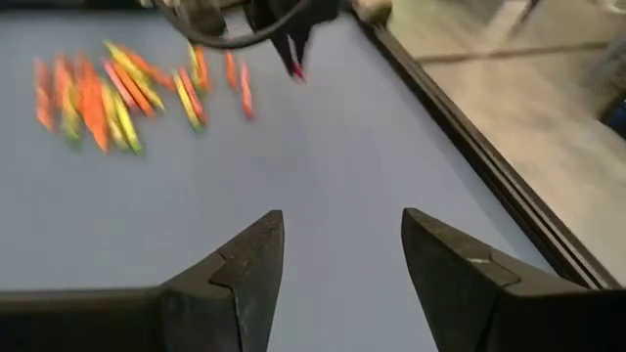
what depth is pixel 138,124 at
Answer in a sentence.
Relative to the camera, pixel 138,124 sits at a depth of 0.32 m.

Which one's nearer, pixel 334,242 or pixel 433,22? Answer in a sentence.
From the camera's viewpoint, the closer of pixel 334,242 and pixel 433,22 is pixel 334,242.

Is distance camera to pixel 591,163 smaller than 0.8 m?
No.

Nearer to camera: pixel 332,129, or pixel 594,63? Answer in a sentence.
Between pixel 332,129 and pixel 594,63, the one that comes first in depth is pixel 332,129.

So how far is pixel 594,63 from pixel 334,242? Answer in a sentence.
Pixel 594,63 and pixel 334,242 sit about 3.60 m from each other.

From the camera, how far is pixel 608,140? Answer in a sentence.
From the viewpoint of this photo, pixel 608,140 is 2.05 m away.

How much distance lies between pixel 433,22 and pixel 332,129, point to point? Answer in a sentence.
The 3D distance between pixel 433,22 and pixel 332,129 comes to 2.73 m.

